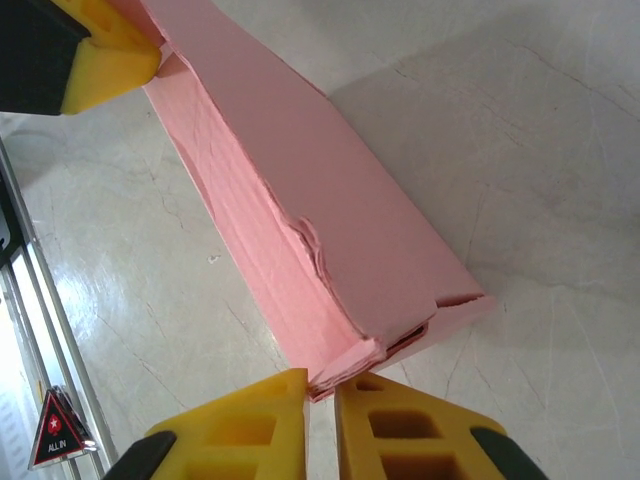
the surface at 393,80 minus the surface at 522,83 depth - 1.2 inches
nearer item, the surface at 29,105 vs the surface at 441,146 - The surface at 29,105
the surface at 639,206 camera distance - 6.6 inches
